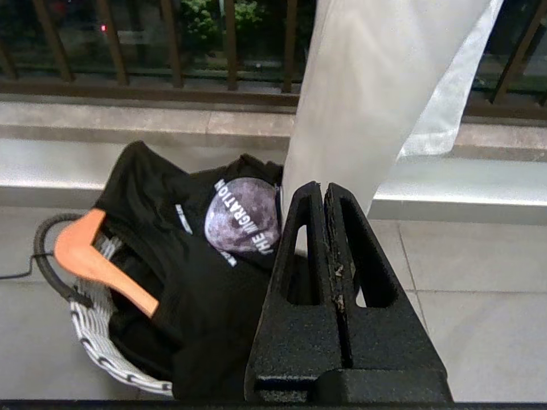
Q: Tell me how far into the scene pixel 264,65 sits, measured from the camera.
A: About 85.3 centimeters.
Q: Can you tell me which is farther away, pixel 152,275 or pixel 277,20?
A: Pixel 277,20.
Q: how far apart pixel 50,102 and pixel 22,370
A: About 58.0 centimeters.
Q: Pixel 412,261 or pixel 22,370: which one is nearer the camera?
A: Pixel 22,370.
